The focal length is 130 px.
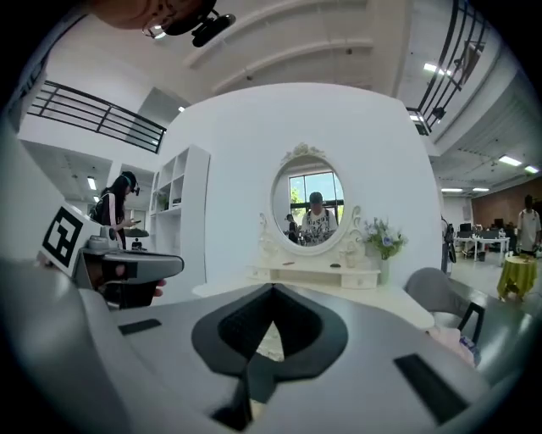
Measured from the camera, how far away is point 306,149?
76.1 cm

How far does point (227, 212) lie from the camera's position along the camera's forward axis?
100.6cm

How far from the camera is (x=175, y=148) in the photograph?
5.193ft

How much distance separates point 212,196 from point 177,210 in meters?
0.35

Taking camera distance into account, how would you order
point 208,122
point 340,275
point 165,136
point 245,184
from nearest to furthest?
point 340,275, point 245,184, point 208,122, point 165,136

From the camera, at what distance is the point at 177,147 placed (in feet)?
5.14

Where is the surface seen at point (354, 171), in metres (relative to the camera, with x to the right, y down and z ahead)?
(0.482, -0.286, 0.663)

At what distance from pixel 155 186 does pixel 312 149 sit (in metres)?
1.87

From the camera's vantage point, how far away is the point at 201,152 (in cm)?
109.5

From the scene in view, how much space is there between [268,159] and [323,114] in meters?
0.54

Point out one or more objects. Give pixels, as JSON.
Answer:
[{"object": "grey chair", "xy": [432, 292]}]

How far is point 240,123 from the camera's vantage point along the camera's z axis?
105.8 centimetres

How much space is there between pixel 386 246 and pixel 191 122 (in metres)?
2.64

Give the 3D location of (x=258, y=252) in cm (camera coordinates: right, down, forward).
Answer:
(-10.0, 22.4, 86.1)

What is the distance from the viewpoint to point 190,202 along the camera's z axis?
3.312ft

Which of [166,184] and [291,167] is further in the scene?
[166,184]

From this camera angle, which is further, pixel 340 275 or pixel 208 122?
pixel 208 122

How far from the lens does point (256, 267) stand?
0.74 m
